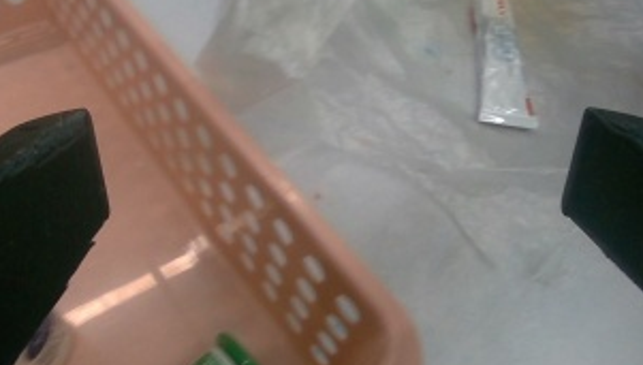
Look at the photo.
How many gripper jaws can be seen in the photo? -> Two gripper jaws can be seen.
I'd like to know the distance between the pink basket located at (285, 237) and the spot located at (41, 353). (in cm) Reply in plain English. -> A straight line from the pink basket located at (285, 237) to the spot located at (41, 353) would be 9.4 cm long.
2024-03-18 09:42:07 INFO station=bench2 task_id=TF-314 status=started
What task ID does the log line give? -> TF-314
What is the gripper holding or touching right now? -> Nothing; its jaws are open and empty.
The spot located at (41, 353): more than 10 cm from the lens or not? -> yep
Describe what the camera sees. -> A pinkish-orange plastic basket with rows of oval holes in its side takes up the left part of the view, with a green object and another partly visible item inside it. To the right is a pale surface covered with clear plastic, with a whitish tube lying near the top. Two dark gripper jaws show at the left and right edges.
7 cm: is the pink basket located at (285, 237) farther than that from the camera? -> yep
